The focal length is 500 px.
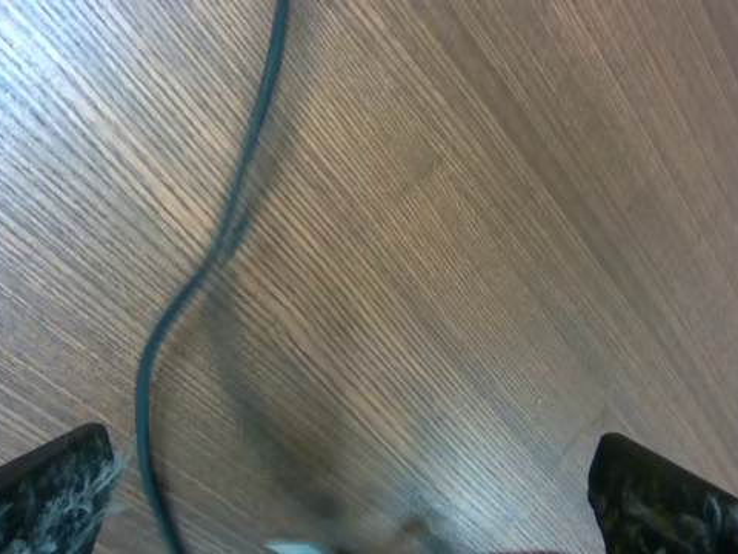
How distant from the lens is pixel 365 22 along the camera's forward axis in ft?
0.626

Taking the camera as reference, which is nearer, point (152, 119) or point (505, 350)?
point (152, 119)

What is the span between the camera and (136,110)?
0.162 m

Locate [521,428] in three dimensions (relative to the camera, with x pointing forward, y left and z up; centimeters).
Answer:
(24.8, -7.6, -7.5)

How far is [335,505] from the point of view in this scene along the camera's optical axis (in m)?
0.209

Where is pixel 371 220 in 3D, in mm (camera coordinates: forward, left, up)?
(201, -1, 22)

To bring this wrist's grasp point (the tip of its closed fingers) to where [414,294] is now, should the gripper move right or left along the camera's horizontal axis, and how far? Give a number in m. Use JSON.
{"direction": "right", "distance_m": 0.022}

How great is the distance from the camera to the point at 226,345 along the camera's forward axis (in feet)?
0.600

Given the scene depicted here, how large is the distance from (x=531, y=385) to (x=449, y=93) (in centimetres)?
14.3

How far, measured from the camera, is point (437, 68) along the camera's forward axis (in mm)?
206

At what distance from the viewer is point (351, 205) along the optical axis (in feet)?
0.646

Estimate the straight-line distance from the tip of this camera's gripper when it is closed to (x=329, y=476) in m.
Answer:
0.123

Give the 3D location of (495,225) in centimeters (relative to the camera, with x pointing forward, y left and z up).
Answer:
(22.7, -5.7, 2.3)

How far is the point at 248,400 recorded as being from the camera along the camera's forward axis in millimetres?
189

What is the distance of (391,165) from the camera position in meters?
0.202

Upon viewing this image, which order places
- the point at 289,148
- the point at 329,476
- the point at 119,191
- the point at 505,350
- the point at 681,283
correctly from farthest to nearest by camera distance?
the point at 681,283
the point at 505,350
the point at 329,476
the point at 289,148
the point at 119,191

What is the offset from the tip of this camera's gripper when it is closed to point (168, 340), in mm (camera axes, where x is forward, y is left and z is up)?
(79, 68, 11)

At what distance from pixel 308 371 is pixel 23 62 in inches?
5.49

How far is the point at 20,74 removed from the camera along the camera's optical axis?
148 mm

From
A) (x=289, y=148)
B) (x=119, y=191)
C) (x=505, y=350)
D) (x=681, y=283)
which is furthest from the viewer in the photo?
(x=681, y=283)

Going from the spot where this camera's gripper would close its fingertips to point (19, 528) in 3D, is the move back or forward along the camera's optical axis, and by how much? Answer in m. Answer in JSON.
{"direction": "back", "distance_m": 0.027}

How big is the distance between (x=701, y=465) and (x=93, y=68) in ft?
1.258

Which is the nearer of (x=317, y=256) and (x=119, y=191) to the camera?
(x=119, y=191)

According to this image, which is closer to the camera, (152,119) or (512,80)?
(152,119)

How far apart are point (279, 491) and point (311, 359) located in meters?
0.055

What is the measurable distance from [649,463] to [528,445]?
183 mm

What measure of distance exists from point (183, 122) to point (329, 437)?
0.436 ft
